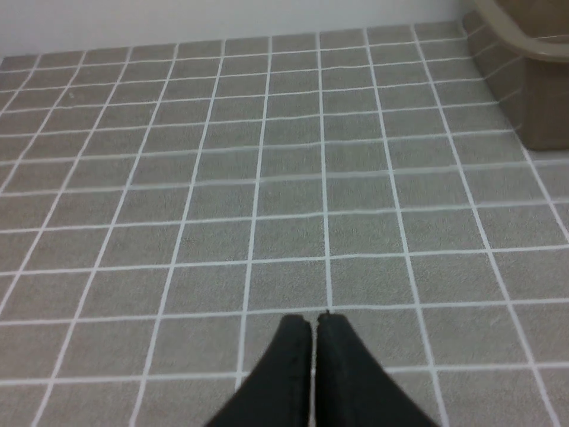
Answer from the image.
**What's the length of the vector from the spot at <338, 388> to the spot at <516, 122>, in mm?**
They're about 343 mm apart.

**Assess if the spot at <380, 86> is at a larger distance from the camera than the spot at <338, 388>. Reply YES or NO.**
YES

**hey which is further back, the spot at <507, 284> or the spot at <516, 122>**
The spot at <516, 122> is the more distant one.

**How far away from the viewer does the spot at <115, 257> sit, in mm?**
Estimated at 328 mm.

**Could you figure out which of the spot at <406, 123> and the spot at <44, 365> is farther away?**
The spot at <406, 123> is deeper.

